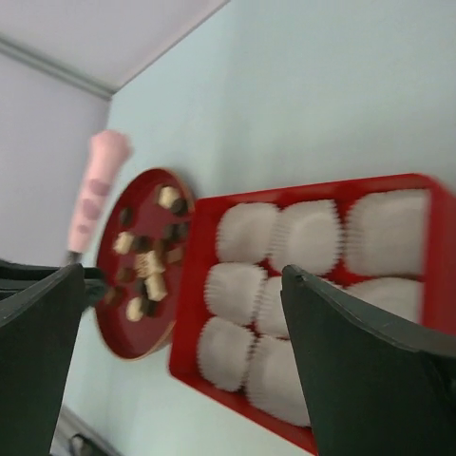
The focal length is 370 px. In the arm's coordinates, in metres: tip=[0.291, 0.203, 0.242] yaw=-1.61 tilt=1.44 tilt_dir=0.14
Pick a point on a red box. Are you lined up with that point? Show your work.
Red box: pixel (445, 244)
Where the gripper would land if lowered straight down: (434, 331)
Gap right in the picture ≈ 0.036 m
Gap up in the picture ≈ 0.043 m
Picture right, in the arm's axes = (cos(yaw), sin(yaw)) = (cos(-1.61), sin(-1.61)) = (-0.039, -0.999)
Picture up, in the arm's axes = (-sin(yaw), cos(yaw)) = (0.999, -0.039)
Move = gap right × picture right + gap up × picture up = 0.036 × (-0.039, -0.999) + 0.043 × (0.999, -0.039) = (0.042, -0.038) m
Goal = tip + move = (0.291, 0.203) + (0.042, -0.038) = (0.333, 0.165) m
Distance to move = √(0.042² + (-0.038)²) = 0.057 m
Lined up (within 0.02 m)? 0.057 ≥ 0.02, so no
